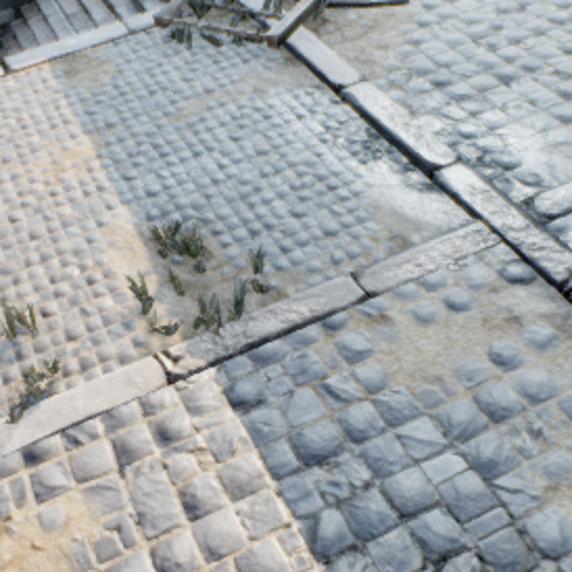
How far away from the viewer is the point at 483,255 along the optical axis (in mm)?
4704

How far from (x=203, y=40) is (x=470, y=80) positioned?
2.80 m

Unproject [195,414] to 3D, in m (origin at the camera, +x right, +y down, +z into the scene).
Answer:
(-0.56, 0.79, 3.94)

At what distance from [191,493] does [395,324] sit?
1.68 metres

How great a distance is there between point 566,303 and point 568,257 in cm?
36

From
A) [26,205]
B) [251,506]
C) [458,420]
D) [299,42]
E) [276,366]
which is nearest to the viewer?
[251,506]

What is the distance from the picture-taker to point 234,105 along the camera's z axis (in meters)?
6.31

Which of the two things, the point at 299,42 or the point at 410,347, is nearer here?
the point at 410,347

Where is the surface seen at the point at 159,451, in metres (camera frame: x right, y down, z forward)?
(-0.74, 0.98, 3.78)

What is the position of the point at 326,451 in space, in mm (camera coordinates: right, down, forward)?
(217, 947, 3720)

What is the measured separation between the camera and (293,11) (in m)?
7.00

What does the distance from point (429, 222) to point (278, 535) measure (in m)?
2.62

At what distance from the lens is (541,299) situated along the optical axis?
440 centimetres

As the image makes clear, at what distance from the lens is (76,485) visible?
12.0 ft

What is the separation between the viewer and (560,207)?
16.3ft

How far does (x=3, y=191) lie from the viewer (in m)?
5.67

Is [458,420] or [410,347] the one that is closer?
[458,420]

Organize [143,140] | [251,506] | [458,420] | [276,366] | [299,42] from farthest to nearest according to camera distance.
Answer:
[299,42]
[143,140]
[276,366]
[458,420]
[251,506]

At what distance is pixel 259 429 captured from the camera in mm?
3848

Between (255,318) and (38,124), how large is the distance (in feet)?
11.1

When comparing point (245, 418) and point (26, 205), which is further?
point (26, 205)

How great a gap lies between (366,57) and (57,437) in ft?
15.2

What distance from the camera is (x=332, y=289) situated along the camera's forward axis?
457 centimetres
